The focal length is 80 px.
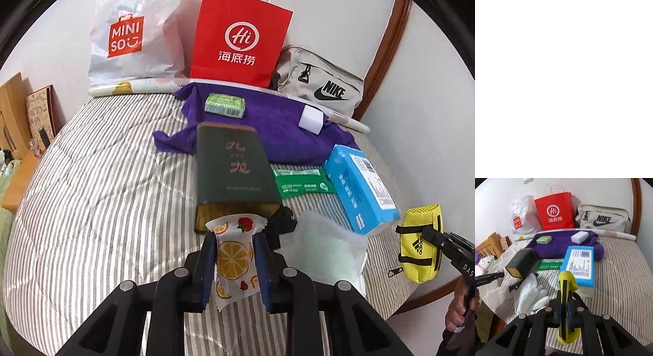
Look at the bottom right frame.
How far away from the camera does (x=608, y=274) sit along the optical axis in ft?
0.833

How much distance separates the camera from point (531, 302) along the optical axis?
196mm

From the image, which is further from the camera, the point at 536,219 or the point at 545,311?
the point at 536,219

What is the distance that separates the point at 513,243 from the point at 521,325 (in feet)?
2.340

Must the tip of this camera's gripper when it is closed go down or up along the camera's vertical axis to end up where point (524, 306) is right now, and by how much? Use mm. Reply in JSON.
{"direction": "down", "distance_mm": 54}

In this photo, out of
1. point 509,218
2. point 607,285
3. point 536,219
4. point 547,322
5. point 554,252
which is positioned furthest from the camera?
point 509,218

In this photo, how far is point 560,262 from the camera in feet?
1.075

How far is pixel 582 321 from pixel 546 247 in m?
0.403

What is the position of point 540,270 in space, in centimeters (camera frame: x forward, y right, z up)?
(31.5, -9.0, -1.4)

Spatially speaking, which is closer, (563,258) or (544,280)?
(544,280)

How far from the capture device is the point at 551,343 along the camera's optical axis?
5.49 inches

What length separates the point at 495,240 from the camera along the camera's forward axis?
2.496ft

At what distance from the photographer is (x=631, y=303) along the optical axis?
0.167 m

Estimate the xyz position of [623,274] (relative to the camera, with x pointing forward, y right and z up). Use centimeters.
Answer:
(24.2, 21.1, -2.3)

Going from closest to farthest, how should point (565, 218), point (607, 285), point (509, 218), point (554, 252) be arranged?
point (607, 285)
point (554, 252)
point (565, 218)
point (509, 218)

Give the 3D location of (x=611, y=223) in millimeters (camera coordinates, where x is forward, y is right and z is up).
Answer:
(389, 275, 254)

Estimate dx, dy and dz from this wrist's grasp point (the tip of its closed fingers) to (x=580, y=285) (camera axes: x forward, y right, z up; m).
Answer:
(0.051, 0.035, 0.003)

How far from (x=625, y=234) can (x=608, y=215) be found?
153 millimetres

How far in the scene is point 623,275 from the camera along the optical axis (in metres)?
0.238

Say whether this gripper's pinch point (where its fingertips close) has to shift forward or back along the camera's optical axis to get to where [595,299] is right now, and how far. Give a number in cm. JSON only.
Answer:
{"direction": "forward", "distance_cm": 7.6}

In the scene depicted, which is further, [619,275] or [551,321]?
[619,275]

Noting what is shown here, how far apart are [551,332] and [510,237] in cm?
101.2

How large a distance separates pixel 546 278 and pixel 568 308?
0.214 metres

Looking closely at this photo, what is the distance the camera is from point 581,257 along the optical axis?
23.9 cm

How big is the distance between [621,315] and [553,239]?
0.475 m

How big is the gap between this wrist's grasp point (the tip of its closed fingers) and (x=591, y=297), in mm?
110

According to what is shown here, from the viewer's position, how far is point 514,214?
0.457m
